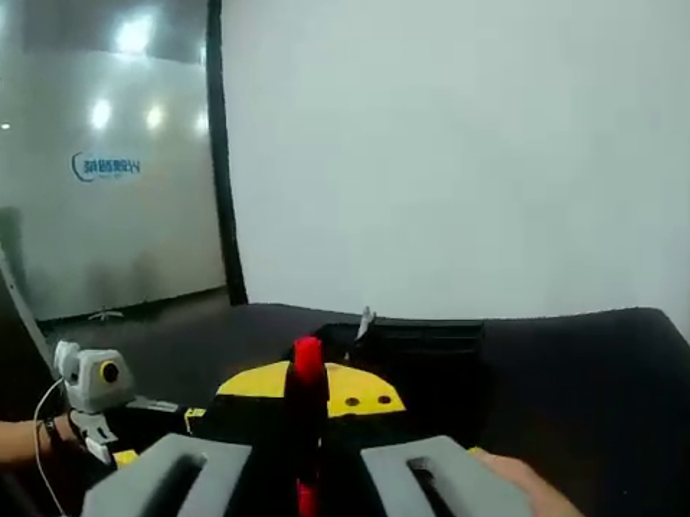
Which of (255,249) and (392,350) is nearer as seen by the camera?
(392,350)

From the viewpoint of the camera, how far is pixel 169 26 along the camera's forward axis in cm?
82.1

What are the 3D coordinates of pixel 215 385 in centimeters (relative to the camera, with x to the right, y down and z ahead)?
(-21.6, 22.6, 46.1)

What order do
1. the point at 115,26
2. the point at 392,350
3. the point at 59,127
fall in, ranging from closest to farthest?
1. the point at 392,350
2. the point at 59,127
3. the point at 115,26

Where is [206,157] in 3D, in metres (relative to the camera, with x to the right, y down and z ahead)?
(-0.523, -0.378, 1.024)

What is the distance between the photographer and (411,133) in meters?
0.625

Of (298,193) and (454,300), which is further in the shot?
(298,193)

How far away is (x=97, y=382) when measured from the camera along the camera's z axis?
0.210 meters

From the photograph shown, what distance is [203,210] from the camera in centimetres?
102.2

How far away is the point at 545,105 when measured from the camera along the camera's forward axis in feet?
1.435

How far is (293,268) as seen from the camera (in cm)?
93.0

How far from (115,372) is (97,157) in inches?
32.50

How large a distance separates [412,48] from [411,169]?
0.292 m

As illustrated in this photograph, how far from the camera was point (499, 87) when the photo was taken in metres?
0.483

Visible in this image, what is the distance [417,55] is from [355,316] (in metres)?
0.662

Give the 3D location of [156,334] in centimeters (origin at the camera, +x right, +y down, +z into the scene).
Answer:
(-53.6, 23.8, 74.1)

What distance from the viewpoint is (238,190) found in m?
1.042

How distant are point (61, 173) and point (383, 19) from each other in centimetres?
103.2

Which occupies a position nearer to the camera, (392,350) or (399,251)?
(392,350)

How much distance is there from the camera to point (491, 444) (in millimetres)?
247

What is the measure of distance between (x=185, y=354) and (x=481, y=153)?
76.7 cm

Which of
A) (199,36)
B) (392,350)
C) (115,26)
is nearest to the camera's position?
(392,350)

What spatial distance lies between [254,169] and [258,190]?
0.260 feet
